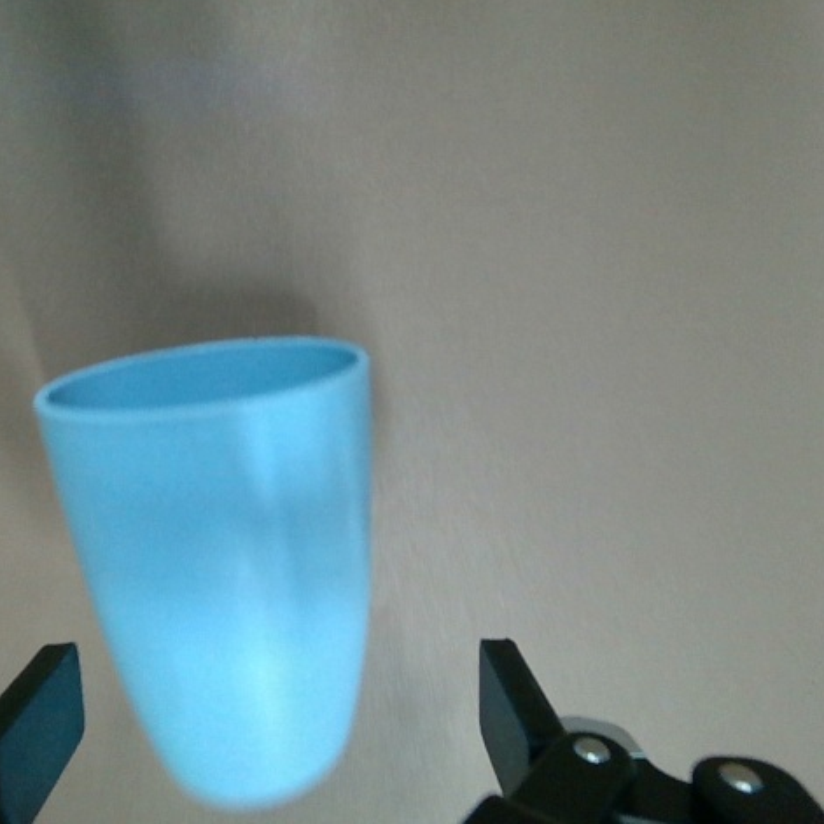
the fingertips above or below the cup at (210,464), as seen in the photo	below
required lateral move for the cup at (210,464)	left
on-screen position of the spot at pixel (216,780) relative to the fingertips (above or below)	below
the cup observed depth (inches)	5.8
